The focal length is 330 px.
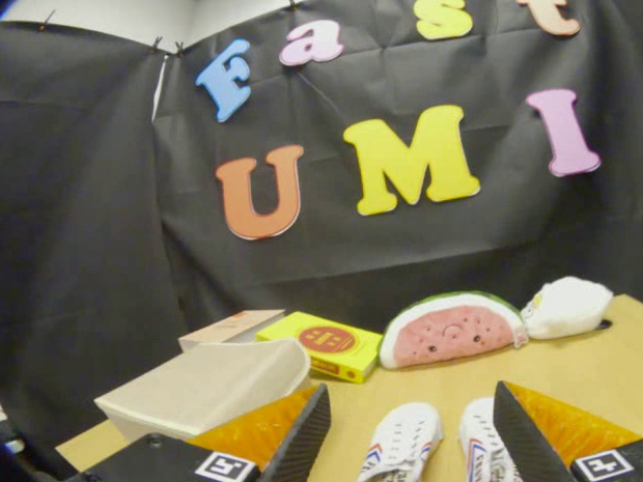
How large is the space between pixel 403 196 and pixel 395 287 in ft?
0.98

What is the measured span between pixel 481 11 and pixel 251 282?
1.31 metres

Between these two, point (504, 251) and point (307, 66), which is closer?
point (504, 251)

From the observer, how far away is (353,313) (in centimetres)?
97.0

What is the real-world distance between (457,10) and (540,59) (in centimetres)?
36.0

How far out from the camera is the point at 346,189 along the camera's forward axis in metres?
0.98

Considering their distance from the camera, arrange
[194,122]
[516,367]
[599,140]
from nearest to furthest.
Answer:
[516,367]
[599,140]
[194,122]

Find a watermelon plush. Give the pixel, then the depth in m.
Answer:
(452, 332), 0.560 m

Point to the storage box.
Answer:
(206, 387)

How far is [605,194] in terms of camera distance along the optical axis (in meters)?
0.68

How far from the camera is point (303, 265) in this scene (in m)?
1.02

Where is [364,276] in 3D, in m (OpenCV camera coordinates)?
(0.122, 0.116, 0.956)

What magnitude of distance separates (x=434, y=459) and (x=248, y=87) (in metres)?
1.31

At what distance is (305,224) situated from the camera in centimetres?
102.4

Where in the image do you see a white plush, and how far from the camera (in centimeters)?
(567, 307), 47.5 centimeters

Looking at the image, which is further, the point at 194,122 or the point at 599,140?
the point at 194,122

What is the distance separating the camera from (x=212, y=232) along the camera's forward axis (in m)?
1.13

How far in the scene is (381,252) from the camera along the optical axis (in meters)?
0.94

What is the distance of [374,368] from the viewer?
0.61 metres

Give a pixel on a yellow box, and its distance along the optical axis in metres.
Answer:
(322, 345), 0.642 metres

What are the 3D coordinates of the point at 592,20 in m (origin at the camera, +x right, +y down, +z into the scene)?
(0.803, -0.882, 0.574)
